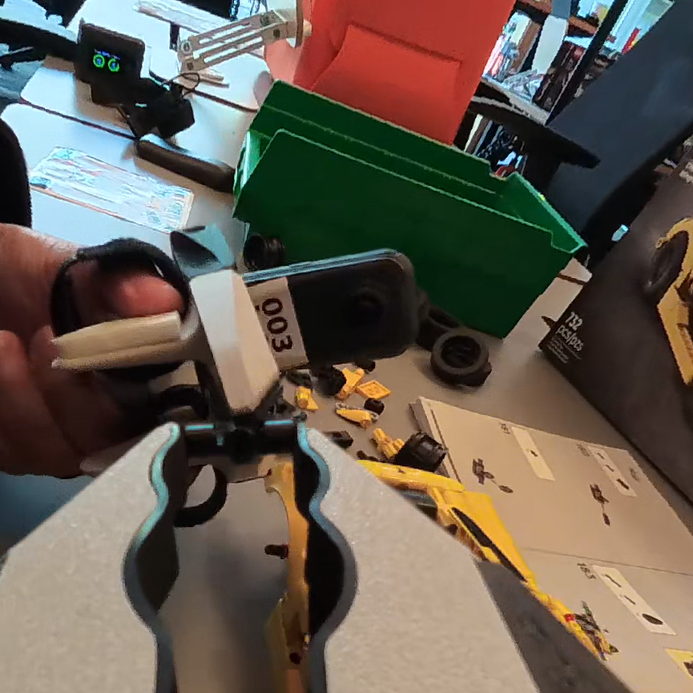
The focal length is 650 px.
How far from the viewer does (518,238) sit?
608 mm

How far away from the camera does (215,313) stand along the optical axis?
172 mm

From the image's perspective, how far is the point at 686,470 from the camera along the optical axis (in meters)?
0.526

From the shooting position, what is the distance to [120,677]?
0.216 ft

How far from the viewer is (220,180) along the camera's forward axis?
71.0 centimetres

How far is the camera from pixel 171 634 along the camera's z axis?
22.9cm
